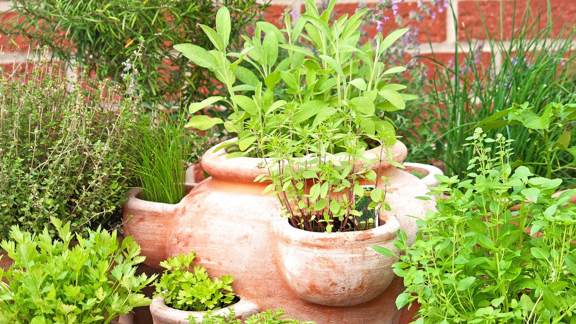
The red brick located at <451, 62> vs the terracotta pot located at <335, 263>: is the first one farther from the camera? yep
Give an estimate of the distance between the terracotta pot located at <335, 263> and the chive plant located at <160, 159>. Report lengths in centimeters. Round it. The 3D distance between the terracotta pot located at <335, 263> and the chive plant located at <160, 159> comes to 29 centimeters.
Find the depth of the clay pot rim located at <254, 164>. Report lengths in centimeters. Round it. Looking through the camera, the clay pot rim located at <254, 164> is about 103 centimeters away.
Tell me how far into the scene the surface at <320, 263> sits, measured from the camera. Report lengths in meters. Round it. From the lens, the surface at <320, 263> is about 0.94 meters away.
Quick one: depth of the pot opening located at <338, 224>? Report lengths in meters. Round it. The pot opening located at <338, 224> sits 1.01 meters from the camera.
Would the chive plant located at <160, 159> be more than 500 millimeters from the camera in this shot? yep
